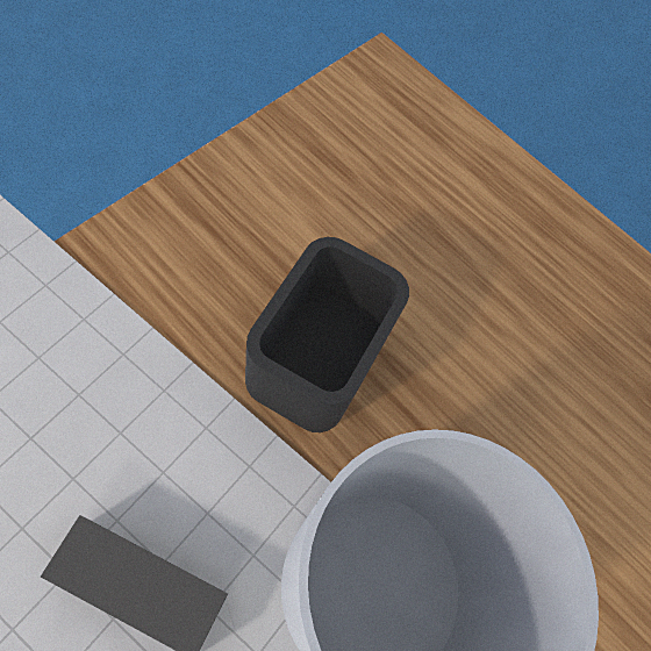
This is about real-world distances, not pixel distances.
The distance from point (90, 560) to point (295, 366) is 13.3 centimeters.
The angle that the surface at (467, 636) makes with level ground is 89°.
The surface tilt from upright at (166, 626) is 90°.
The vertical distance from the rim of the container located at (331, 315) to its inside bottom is 4.7 centimeters.
